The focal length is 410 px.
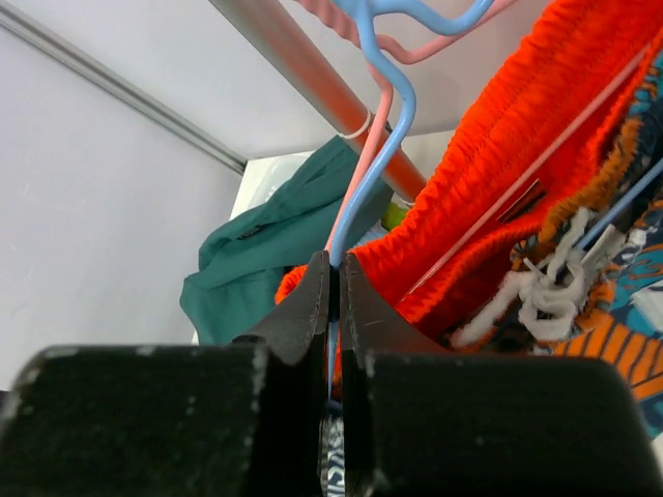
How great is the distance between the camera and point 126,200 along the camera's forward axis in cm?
70.6

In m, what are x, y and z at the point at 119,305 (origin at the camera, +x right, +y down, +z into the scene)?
(-0.396, 0.143, 0.692)

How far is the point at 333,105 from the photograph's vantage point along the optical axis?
0.20 m

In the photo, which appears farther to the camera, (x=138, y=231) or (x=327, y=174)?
(x=138, y=231)

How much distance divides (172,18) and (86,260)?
1.364 ft

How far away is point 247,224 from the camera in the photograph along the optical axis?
44.4 cm

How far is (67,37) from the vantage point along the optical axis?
23.42 inches

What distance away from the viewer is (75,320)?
63.6 centimetres

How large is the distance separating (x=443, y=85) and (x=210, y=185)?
0.54m

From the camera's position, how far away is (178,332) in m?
0.78

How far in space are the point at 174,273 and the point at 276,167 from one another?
29.2cm

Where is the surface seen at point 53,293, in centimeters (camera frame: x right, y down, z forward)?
(-45.9, 11.0, 61.3)

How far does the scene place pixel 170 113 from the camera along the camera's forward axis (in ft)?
2.40

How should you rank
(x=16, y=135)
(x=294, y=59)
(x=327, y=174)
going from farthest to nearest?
(x=16, y=135) → (x=327, y=174) → (x=294, y=59)

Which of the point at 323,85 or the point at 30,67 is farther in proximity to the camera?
the point at 30,67

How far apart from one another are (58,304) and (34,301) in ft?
0.11

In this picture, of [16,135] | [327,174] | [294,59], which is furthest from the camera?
[16,135]

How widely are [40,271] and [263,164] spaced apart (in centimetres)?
42.7

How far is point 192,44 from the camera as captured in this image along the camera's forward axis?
1.727 feet

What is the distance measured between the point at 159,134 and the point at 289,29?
0.67 meters

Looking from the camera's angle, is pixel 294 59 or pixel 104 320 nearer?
pixel 294 59

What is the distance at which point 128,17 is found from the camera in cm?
51.0

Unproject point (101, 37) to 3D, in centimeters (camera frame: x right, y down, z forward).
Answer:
(-34.5, -26.6, 56.6)
